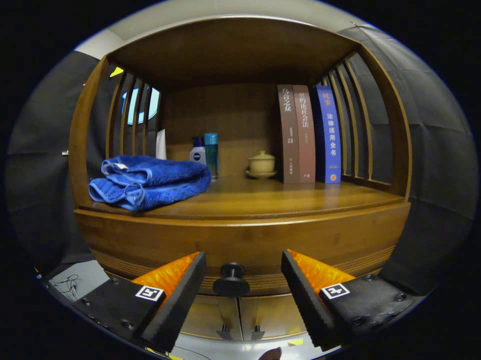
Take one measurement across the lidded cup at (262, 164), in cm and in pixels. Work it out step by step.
Physical size ≈ 6.8 cm
Opposite edges: (248, 166), (274, 164)
Apparent size = √((274 − 248)² + (166 − 164)²) = 26 px
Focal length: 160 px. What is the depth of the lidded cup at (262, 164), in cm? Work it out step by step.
Depth = focal length × physical size ÷ apparent size = 160 × 6.8 ÷ 26 = 41.8 cm
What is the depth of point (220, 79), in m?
0.41
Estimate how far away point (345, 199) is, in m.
0.20
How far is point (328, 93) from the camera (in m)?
0.28
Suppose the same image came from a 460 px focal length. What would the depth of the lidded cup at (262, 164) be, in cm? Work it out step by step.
Depth = focal length × physical size ÷ apparent size = 460 × 6.8 ÷ 26 = 120.3 cm
